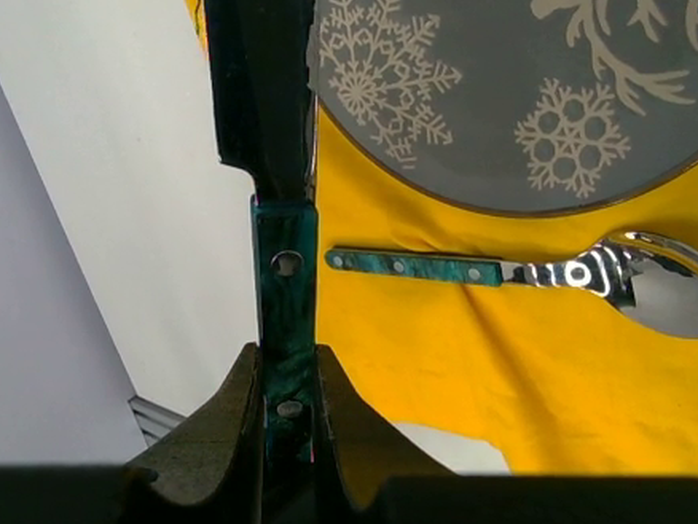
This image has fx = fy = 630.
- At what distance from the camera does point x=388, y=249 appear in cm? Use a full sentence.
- From the viewpoint of this photo, point x=388, y=249 is 33.3 centimeters away.
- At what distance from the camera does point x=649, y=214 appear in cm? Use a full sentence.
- From the viewpoint of this photo, point x=649, y=214 is 23.5 centimeters away.
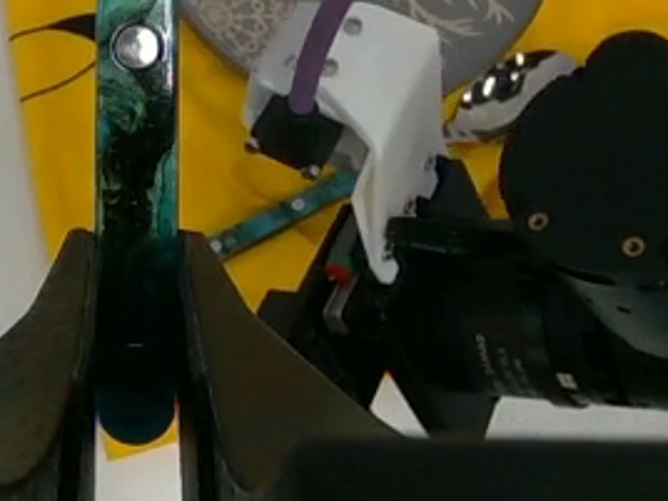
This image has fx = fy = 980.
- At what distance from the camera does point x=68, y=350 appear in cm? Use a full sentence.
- From the viewpoint of this photo, point x=68, y=350 is 9.9 centimeters away.
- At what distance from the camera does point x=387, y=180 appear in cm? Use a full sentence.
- From the viewpoint of this photo, point x=387, y=180 is 28.6 centimeters away.
